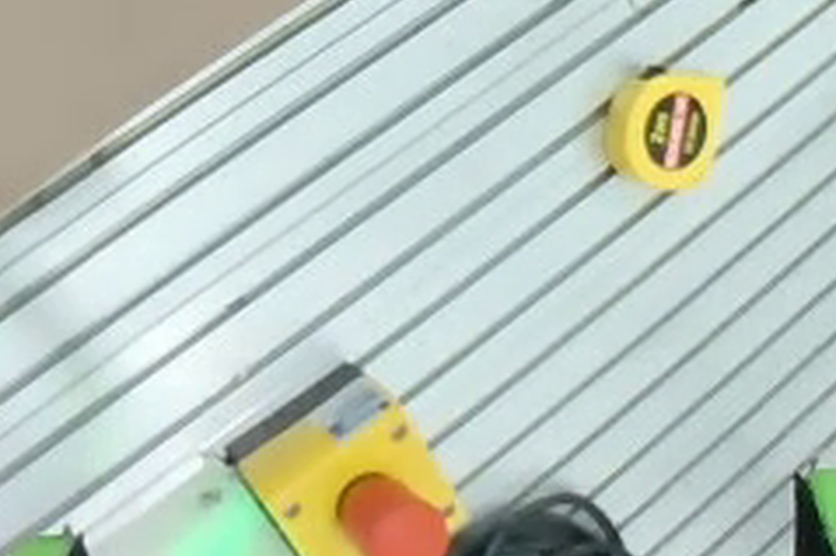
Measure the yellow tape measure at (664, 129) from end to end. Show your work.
Actual size ≈ 5.9 cm
Edge pixels: (664, 71), (664, 190)
Size in the image = 190 - 71 = 119 px
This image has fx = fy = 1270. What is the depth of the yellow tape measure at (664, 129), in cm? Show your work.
Depth = focal length × actual size / size in the image = 1270 × 5.9 / 119 = 63.0 cm
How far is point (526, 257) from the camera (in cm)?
62.3
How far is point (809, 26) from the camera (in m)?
0.680
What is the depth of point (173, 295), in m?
0.546
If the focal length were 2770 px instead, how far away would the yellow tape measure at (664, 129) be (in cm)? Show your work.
Depth = focal length × actual size / size in the image = 2770 × 5.9 / 119 = 137.3 cm
